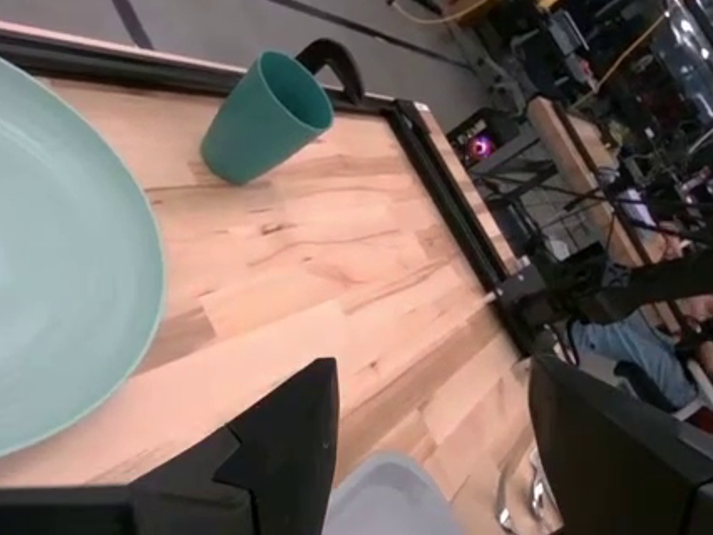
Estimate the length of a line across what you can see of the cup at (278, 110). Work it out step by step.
Physical span: about 7.1 cm
Opposite edges: (248, 70), (305, 145)
Apparent span = sqrt((305 - 248)^2 + (145 - 70)^2) = 94 px
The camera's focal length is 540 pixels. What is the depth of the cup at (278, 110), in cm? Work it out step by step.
Depth = focal length * physical span / apparent span = 540 * 7.1 / 94 = 40.8 cm
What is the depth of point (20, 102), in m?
0.343
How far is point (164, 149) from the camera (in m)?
0.449
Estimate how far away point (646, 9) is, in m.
4.005
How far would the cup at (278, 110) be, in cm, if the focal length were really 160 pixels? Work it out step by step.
Depth = focal length * physical span / apparent span = 160 * 7.1 / 94 = 12.1 cm
